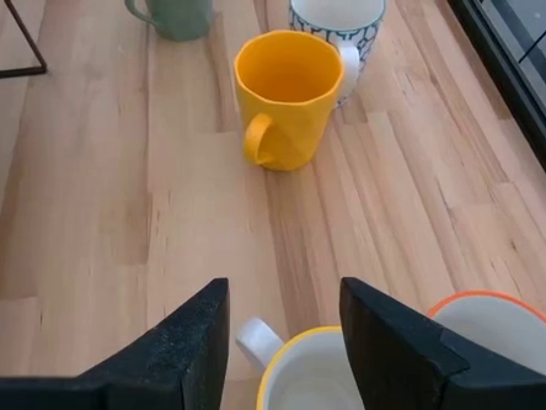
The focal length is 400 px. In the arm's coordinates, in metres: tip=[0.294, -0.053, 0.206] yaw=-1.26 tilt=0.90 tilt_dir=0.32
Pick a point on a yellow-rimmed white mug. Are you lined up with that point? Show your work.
Yellow-rimmed white mug: pixel (310, 406)
Going straight down, the gripper lands at: (279, 371)
Gap right in the picture ≈ 0.022 m
Gap up in the picture ≈ -0.009 m
Picture right, in the arm's axes = (cos(yaw), sin(yaw)) = (cos(-1.26), sin(-1.26)) = (0.306, -0.952)
Picture up, in the arm's axes = (-sin(yaw), cos(yaw)) = (0.952, 0.306)
Move = gap right · picture right + gap up · picture up = 0.022 · (0.306, -0.952) + (-0.009) · (0.952, 0.306) = (-0.002, -0.024) m
New position = tip + move = (0.294, -0.053) + (-0.002, -0.024) = (0.292, -0.077) m
Distance to move = √((-0.002)² + (-0.024)²) = 0.024 m
Lined up (within 0.02 m)? 0.024 ≥ 0.02, so no
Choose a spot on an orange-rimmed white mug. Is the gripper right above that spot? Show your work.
Orange-rimmed white mug: pixel (491, 318)
Going straight down, the gripper lands at: (279, 371)
Gap right in the picture ≈ 0.123 m
Gap up in the picture ≈ 0.031 m
Picture right, in the arm's axes = (cos(yaw), sin(yaw)) = (cos(-1.26), sin(-1.26)) = (0.306, -0.952)
Picture up, in the arm's axes = (-sin(yaw), cos(yaw)) = (0.952, 0.306)
Move = gap right · picture right + gap up · picture up = 0.123 · (0.306, -0.952) + 0.031 · (0.952, 0.306) = (0.067, -0.108) m
New position = tip + move = (0.294, -0.053) + (0.067, -0.108) = (0.361, -0.161) m
Distance to move = √(0.067² + (-0.108)²) = 0.127 m
Lined up (within 0.02 m)? 0.127 ≥ 0.02, so no
